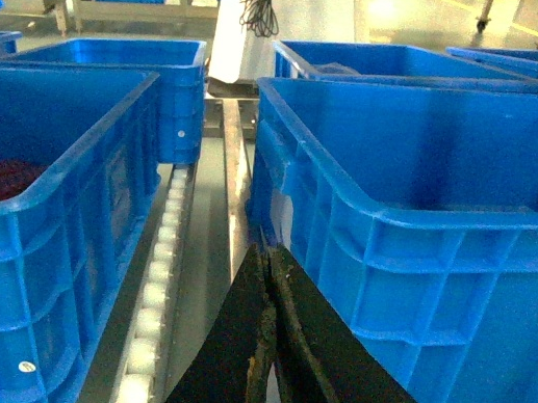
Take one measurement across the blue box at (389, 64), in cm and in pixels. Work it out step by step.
True size: about 43.0 cm
Opposite edges: (276, 57), (516, 72)
Size in pixels = sqrt((516 - 276)^2 + (72 - 57)^2) = 240 px
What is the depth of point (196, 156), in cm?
71.7
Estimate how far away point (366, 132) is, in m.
0.534
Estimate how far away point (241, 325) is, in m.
0.073
